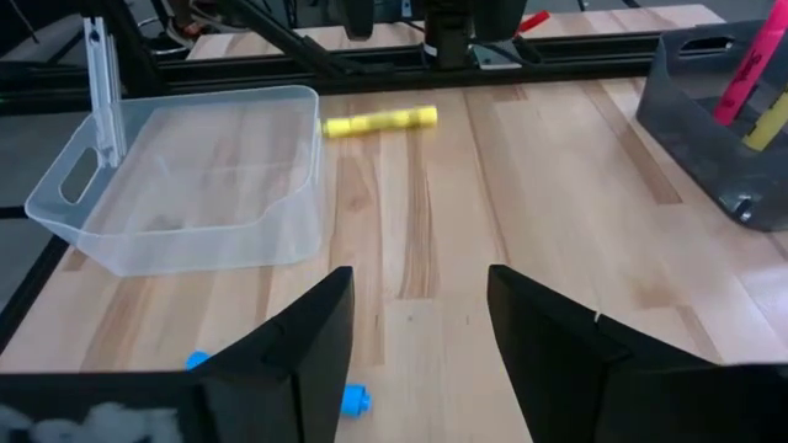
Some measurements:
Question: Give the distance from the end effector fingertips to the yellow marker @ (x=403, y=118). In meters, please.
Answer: 0.345 meters.

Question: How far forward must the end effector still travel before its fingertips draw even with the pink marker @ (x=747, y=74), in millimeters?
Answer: 294 millimeters.

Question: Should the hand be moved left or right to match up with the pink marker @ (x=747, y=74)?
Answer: Right.

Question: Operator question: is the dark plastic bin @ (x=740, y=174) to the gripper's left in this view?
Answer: No.

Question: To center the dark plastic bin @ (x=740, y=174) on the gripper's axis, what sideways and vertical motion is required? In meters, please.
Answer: Right 0.263 meters and down 0.022 meters.

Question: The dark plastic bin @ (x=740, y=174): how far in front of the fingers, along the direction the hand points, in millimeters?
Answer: 209 millimeters.

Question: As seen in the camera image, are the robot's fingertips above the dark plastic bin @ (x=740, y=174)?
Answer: No.

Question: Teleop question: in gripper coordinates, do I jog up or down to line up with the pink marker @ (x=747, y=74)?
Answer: Up.

